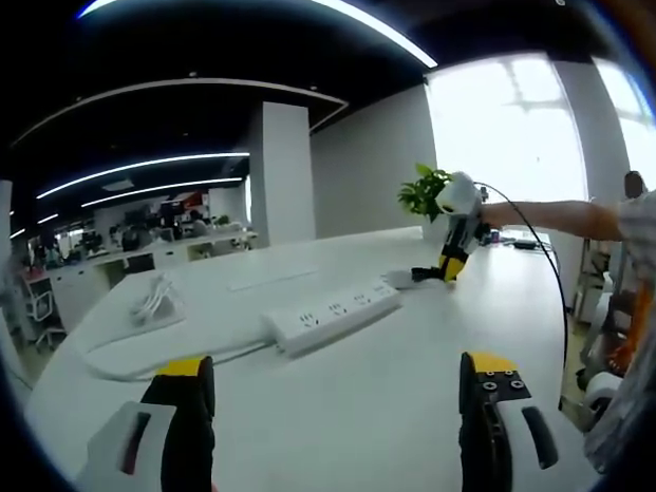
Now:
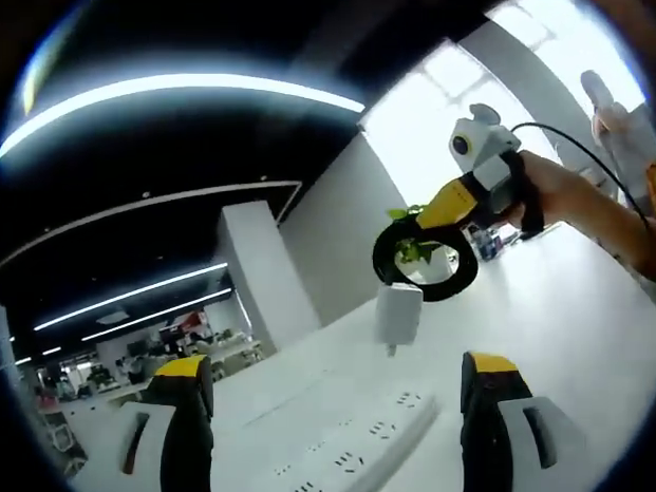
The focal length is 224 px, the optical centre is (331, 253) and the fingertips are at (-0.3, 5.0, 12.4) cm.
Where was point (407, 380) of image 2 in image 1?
[369, 287]
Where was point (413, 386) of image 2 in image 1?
[369, 293]
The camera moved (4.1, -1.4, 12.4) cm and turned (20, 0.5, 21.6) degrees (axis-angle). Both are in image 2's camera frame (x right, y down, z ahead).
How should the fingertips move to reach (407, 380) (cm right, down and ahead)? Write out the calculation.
Match in image 1: (369, 287)
Lens distortion: too large to triangulate
Depth ≈ 27.5 cm
Right of the camera ≈ 11.1 cm
Down from the camera ≈ 18.5 cm
Offset = (right, down, depth) - fingertips = (11.1, 18.5, 27.5) - (-0.3, 5.0, 12.4) = (11.4, 13.5, 15.1) cm
Between the fingers? no
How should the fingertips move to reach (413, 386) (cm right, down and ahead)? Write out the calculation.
Match in image 1: (369, 293)
Lens distortion: too large to triangulate
Depth ≈ 20.1 cm
Right of the camera ≈ 9.0 cm
Down from the camera ≈ 14.6 cm
Offset = (right, down, depth) - fingertips = (9.0, 14.6, 20.1) - (-0.3, 5.0, 12.4) = (9.3, 9.6, 7.7) cm
Between the fingers? no
